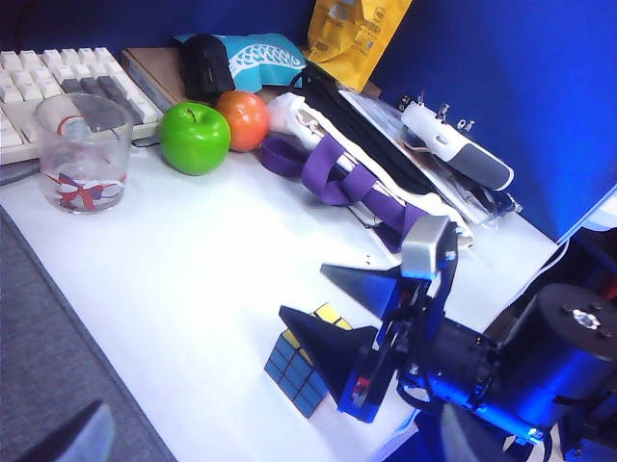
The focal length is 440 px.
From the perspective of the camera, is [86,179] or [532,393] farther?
[86,179]

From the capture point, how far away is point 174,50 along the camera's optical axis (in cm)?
66.0

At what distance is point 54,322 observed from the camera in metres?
0.324

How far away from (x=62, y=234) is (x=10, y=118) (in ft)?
0.425

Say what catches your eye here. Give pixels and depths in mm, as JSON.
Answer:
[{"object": "purple strap", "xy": [337, 173], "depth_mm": 547}, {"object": "green apple", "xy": [195, 139], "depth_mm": 481}]

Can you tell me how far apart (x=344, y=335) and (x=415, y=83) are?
606 millimetres

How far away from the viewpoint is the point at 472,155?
60.7 cm

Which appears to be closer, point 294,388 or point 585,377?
point 585,377

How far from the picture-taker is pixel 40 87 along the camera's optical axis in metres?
0.461

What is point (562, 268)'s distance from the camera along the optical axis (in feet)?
3.630

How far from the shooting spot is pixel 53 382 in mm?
296

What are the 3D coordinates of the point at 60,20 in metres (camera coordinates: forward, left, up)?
(0.526, 0.308, 0.254)

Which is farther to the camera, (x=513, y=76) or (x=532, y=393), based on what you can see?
(x=513, y=76)

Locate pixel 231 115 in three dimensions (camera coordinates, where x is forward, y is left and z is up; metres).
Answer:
(0.538, 0.104, 0.144)

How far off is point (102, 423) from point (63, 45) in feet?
1.965

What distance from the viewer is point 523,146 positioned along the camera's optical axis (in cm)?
70.5

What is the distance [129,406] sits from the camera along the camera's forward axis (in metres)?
0.303

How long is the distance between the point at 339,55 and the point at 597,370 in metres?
0.600
